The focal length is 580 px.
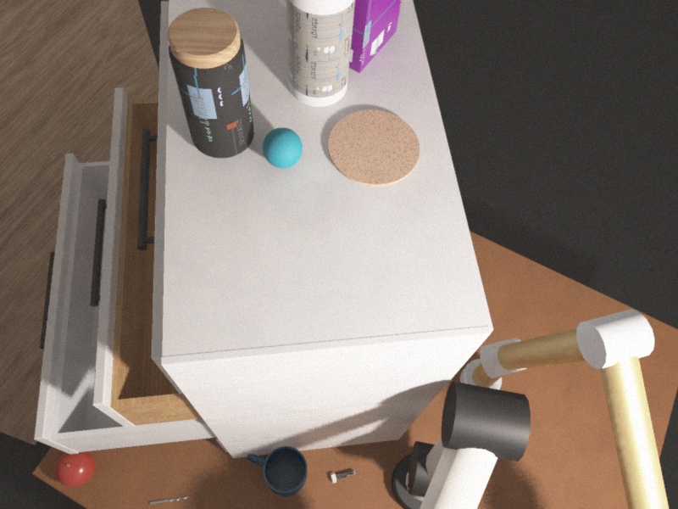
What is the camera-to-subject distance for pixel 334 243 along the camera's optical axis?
59.8cm

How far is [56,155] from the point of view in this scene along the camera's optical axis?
1.246 m

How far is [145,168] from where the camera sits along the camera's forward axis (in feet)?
2.345

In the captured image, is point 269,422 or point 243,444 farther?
point 243,444

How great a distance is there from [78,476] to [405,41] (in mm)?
879

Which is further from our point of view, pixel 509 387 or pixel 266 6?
pixel 509 387

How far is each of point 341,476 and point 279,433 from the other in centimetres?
22.1

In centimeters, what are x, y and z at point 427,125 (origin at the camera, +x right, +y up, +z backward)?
(10.2, 14.8, -67.4)

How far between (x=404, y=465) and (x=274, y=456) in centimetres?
23.7

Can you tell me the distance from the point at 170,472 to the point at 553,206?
66.85 inches

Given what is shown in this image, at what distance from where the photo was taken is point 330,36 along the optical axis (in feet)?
1.929

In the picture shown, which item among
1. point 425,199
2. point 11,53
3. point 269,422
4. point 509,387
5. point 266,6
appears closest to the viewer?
point 425,199

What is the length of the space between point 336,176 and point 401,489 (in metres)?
0.653

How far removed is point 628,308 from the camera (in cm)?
126.0

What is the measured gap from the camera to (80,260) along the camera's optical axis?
97.2cm

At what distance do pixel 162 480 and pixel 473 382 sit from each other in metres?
0.606

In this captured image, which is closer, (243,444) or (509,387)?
(243,444)

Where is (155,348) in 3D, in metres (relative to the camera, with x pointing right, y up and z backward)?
(-0.172, -0.088, -0.548)

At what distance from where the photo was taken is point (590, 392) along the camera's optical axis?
3.845 feet

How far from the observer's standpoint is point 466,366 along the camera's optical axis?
3.768 ft

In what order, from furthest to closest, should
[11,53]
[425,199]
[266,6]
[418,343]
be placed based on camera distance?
[11,53], [266,6], [425,199], [418,343]

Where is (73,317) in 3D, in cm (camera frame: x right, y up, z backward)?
(-41.8, -9.9, -92.0)

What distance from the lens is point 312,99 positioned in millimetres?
668
